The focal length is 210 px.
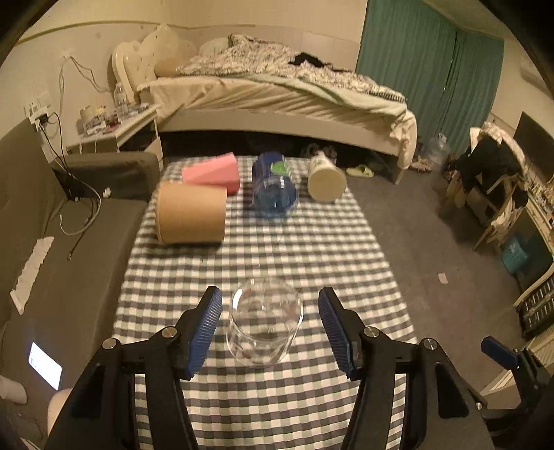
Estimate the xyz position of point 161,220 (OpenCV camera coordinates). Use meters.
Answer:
(-0.129, -0.020, 0.233)

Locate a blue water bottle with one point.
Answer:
[275, 190]

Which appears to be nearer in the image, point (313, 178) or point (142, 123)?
point (313, 178)

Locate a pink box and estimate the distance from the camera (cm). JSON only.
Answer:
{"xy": [213, 173], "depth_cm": 33.2}

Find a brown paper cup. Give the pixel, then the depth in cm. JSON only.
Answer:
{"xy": [190, 217], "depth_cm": 24.4}

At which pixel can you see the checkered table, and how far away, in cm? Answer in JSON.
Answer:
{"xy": [311, 250], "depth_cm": 31.0}

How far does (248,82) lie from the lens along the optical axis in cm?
102.4

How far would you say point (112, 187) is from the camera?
0.622 metres

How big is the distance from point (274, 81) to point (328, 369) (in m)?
1.362

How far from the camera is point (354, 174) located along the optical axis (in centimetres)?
145.5

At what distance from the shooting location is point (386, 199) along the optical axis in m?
1.332

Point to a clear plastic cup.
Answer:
[264, 320]

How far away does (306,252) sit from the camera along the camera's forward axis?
1.004 feet

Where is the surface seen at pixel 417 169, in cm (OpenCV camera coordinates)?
(156.1, -71.2, 177.3)

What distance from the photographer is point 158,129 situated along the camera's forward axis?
1159mm

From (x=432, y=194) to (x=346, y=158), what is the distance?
952 millimetres

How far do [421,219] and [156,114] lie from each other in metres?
1.902

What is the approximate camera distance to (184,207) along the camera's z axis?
0.241m

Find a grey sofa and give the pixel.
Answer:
(69, 242)

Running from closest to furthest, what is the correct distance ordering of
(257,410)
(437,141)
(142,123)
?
(257,410), (142,123), (437,141)

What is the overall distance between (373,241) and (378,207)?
1083 millimetres

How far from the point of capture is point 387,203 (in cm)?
129.6
